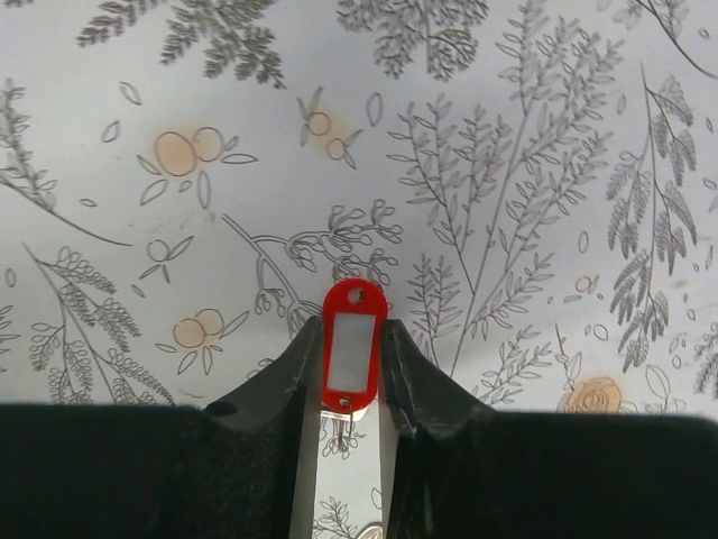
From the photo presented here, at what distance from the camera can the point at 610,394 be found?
7.13 inches

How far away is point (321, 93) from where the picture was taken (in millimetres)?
129

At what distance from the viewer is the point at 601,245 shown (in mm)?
159

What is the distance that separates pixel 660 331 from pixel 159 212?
192mm

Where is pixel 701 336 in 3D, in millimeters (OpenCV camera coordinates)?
(142, 25, 180)

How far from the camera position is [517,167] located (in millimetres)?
145

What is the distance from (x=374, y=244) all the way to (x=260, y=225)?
37 mm

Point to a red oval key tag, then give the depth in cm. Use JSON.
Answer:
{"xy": [353, 343], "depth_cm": 14.8}

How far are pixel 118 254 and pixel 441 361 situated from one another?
0.378 feet

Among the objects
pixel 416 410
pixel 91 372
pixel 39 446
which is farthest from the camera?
pixel 91 372

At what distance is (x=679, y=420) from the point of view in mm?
33

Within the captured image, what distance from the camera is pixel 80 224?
0.129 meters

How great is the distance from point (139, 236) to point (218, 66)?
5.5 cm

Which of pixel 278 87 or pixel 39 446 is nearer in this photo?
pixel 39 446

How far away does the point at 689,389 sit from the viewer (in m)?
0.188

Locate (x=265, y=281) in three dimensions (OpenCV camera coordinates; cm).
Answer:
(-3.1, 0.2, 14.3)

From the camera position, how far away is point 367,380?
152 millimetres

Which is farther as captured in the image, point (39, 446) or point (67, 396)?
point (67, 396)
